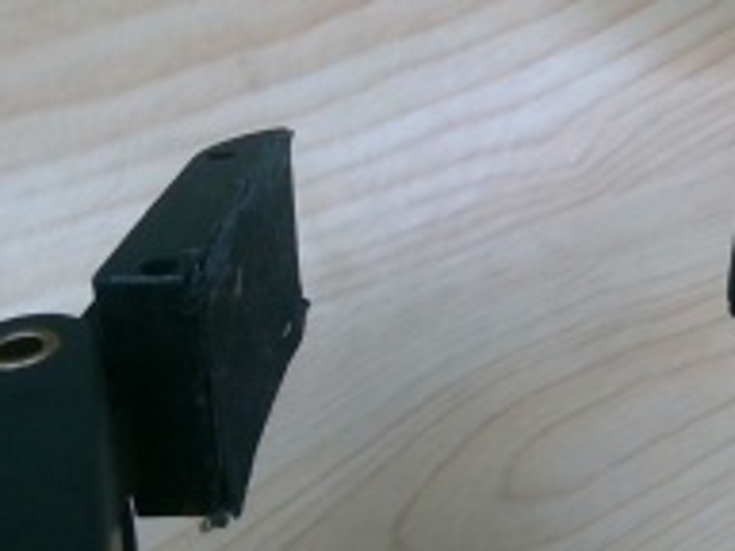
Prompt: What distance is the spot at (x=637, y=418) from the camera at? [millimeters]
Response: The camera is 158 mm from the spot at (x=637, y=418).

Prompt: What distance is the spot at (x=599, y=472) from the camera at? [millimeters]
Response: The camera is 155 mm from the spot at (x=599, y=472).

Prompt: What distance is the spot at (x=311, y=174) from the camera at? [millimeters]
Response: The camera is 181 mm from the spot at (x=311, y=174).

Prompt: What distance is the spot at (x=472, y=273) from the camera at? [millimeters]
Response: The camera is 171 mm from the spot at (x=472, y=273).

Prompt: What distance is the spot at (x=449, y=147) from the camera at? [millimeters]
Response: The camera is 183 mm from the spot at (x=449, y=147).

